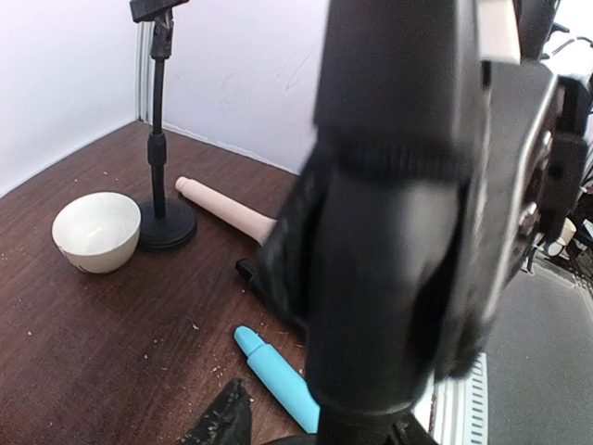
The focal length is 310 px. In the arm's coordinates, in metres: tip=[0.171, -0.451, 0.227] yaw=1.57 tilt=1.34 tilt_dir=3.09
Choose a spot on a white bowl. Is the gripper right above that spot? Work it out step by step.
White bowl: at (95, 231)
Where the gripper would land: below the picture
Gap right in the picture ~ -0.253 m
Gap up in the picture ~ 0.239 m
Picture right, in the arm's axes = (cos(yaw), sin(yaw)) = (cos(1.57), sin(1.57)) = (0.001, 1.000)
Picture up, in the arm's axes = (-sin(yaw), cos(yaw)) = (-1.000, 0.001)
Move = gap right * picture right + gap up * picture up = -0.253 * (0.001, 1.000) + 0.239 * (-1.000, 0.001) = (-0.239, -0.253) m
Goal = tip + move = (0.171, -0.451) + (-0.239, -0.253) = (-0.068, -0.704) m
Distance to move = sqrt((-0.239)**2 + (-0.253)**2) = 0.348 m
Lined up (within 0.02 m)? 0.348 >= 0.02, so no
